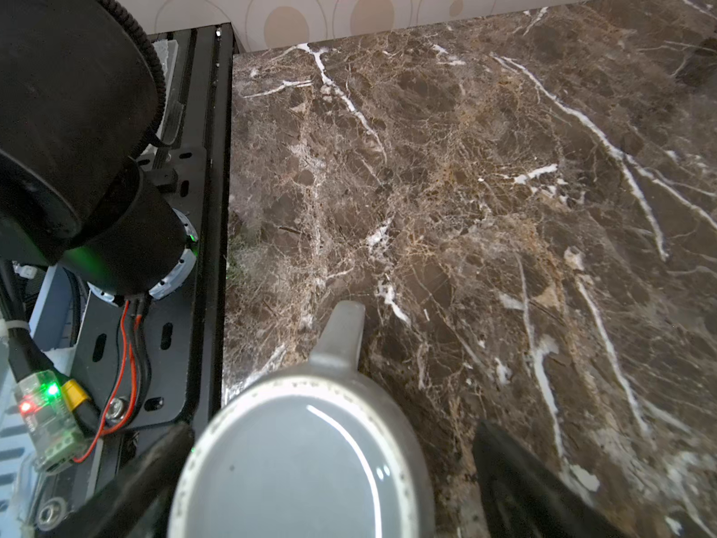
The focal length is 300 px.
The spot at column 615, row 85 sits 11.6 in from the camera.
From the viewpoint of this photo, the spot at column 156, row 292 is 6.8 in away.
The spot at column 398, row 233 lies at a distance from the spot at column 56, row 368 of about 9.0 in.
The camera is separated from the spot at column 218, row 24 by 13.7 in.
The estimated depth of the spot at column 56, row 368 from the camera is 6.4 in.
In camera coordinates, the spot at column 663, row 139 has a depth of 10.4 in.
